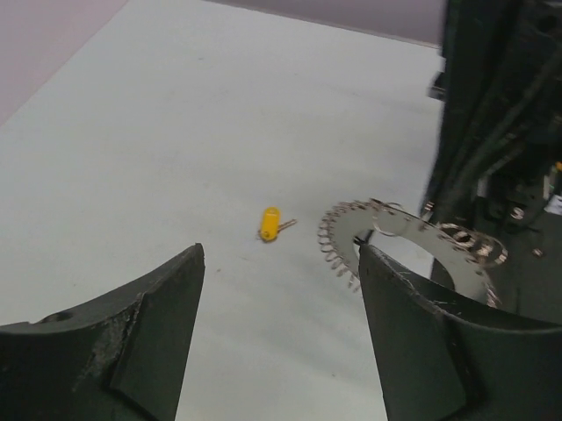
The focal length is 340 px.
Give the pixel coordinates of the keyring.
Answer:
(394,226)

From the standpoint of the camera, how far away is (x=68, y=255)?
45.1 cm

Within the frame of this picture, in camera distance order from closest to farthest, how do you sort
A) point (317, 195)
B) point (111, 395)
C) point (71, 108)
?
1. point (111, 395)
2. point (317, 195)
3. point (71, 108)

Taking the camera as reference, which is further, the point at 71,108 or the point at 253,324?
the point at 71,108

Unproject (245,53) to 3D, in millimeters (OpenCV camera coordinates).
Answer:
(-72, -296, 634)

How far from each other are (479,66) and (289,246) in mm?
314

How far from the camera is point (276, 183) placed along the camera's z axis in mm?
496

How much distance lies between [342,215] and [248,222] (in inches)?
8.28

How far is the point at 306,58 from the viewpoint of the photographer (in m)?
0.62

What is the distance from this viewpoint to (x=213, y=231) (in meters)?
0.46

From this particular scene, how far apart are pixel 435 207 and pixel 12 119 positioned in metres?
0.67

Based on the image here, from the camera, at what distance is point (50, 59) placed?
1.968 ft

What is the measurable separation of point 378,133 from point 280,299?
0.30 metres

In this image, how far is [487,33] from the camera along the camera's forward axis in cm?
16.6

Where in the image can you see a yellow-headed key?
(270, 224)

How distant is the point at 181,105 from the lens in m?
0.57

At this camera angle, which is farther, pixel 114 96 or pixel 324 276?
pixel 114 96

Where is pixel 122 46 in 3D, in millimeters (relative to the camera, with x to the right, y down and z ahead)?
(-311, -322, 654)

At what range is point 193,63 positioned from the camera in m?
0.62
